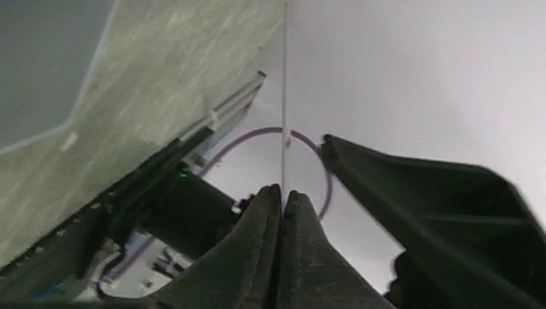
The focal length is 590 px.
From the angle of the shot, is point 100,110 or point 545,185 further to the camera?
point 545,185

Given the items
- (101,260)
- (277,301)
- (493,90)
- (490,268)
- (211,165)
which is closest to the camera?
(277,301)

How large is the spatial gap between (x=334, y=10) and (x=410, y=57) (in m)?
0.11

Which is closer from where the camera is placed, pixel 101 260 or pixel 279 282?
pixel 279 282

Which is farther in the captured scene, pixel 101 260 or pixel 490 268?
pixel 101 260

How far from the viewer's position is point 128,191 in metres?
0.42

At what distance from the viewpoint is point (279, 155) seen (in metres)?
0.78

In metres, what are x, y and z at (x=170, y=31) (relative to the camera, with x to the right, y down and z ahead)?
(-0.054, -0.065, 0.315)

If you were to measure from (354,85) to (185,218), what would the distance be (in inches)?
12.92

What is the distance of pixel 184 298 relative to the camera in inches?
3.18

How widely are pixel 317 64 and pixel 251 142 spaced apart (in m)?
0.14

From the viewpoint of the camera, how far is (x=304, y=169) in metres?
0.78

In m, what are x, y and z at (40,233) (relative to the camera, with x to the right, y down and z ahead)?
(-0.121, 0.041, 0.317)

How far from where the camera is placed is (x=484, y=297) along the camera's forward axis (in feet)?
0.57

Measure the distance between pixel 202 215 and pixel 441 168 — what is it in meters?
0.30

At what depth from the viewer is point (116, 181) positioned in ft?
1.32

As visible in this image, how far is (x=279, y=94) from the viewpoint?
0.76 meters

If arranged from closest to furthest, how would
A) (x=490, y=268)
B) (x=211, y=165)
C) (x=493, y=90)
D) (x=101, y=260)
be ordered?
1. (x=490, y=268)
2. (x=101, y=260)
3. (x=493, y=90)
4. (x=211, y=165)

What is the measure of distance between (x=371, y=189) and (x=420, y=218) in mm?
21

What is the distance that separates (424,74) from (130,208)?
1.341ft

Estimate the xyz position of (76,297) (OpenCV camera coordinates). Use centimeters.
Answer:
(-15.7, 11.5, 48.8)

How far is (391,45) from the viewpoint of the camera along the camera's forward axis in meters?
0.70

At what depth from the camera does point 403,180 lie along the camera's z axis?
19.9cm
